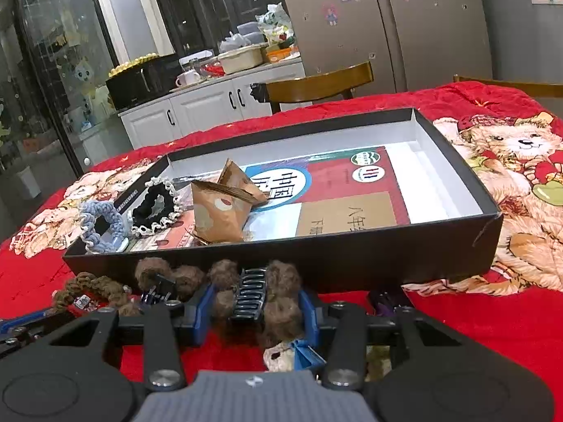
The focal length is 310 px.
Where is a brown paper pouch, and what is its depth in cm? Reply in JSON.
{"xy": [217, 210], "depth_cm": 22.4}
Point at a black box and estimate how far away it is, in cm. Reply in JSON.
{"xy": [340, 263], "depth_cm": 15.8}
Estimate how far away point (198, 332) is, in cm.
9.5
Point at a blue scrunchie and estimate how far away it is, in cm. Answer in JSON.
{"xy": [99, 222], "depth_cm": 27.3}
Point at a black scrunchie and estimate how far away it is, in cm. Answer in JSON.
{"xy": [156, 205], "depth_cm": 33.0}
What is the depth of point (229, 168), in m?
0.260
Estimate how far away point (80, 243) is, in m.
0.253
